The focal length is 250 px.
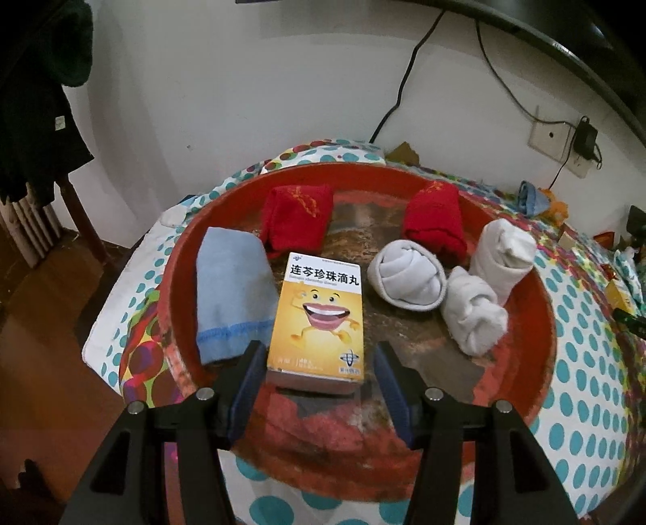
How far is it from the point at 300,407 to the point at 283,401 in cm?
1.1

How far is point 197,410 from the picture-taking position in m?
0.06

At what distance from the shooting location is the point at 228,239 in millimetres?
170

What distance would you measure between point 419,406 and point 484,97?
0.47 meters

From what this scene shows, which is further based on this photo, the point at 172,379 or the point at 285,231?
the point at 285,231

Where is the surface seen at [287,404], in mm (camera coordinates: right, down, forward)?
(-19, 76, 136)

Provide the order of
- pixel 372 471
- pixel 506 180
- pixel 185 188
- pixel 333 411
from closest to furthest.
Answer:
pixel 372 471 → pixel 333 411 → pixel 506 180 → pixel 185 188

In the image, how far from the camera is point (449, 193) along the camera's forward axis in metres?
0.22

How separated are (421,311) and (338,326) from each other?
0.08 m

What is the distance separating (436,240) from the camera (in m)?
0.20

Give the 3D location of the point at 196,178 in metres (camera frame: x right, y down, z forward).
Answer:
(-0.334, -0.273, 0.578)

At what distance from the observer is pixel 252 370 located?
9.0cm

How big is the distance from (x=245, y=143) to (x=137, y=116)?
0.40 meters

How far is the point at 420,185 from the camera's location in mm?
275

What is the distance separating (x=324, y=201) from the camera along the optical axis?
22.6cm

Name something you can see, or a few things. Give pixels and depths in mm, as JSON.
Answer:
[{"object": "yellow medicine box", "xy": [319, 315], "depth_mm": 142}, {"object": "white sock roll", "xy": [407, 280], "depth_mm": 161}, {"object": "round red tray", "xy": [323, 464], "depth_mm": 108}, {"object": "folded blue towel", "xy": [230, 295], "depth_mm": 149}]

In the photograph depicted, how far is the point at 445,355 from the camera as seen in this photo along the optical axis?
158mm

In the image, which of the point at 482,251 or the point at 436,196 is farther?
the point at 436,196
